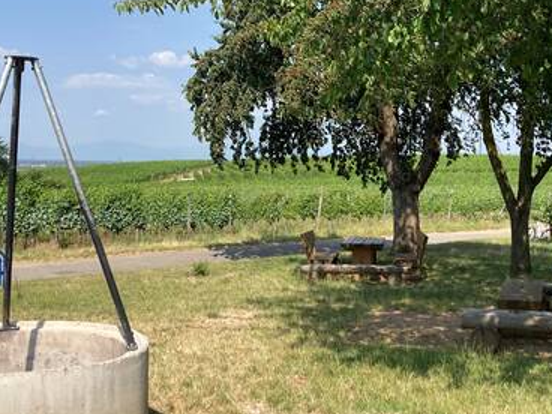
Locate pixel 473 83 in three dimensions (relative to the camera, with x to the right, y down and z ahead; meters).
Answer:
(3.72, -2.33, 14.71)

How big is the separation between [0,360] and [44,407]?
173 cm

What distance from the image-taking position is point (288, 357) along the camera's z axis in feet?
26.7

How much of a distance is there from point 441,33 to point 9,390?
4.23 metres

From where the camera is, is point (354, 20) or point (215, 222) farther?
point (215, 222)

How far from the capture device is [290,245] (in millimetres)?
25330

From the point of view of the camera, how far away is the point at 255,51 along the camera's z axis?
65.2 ft

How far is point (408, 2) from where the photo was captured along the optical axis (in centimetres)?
621

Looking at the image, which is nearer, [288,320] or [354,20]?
[354,20]

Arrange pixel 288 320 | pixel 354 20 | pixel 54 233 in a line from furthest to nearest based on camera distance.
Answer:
pixel 54 233, pixel 288 320, pixel 354 20

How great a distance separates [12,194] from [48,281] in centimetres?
1056

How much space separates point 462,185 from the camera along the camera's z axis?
179 feet

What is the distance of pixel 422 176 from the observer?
1842 centimetres

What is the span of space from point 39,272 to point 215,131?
5496mm

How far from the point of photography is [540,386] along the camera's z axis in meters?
6.82

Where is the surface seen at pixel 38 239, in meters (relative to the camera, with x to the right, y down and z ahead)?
(-7.32, 0.98, 24.31)

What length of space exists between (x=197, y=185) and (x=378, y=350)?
138 feet

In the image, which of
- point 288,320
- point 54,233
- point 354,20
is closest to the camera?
point 354,20

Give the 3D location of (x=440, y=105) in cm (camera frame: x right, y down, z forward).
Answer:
(354, -218, 1683)

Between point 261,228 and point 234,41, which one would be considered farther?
point 261,228

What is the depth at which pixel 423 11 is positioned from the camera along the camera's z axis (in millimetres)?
5305

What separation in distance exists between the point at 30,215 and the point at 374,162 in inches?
423

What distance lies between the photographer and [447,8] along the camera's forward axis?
5.15 m
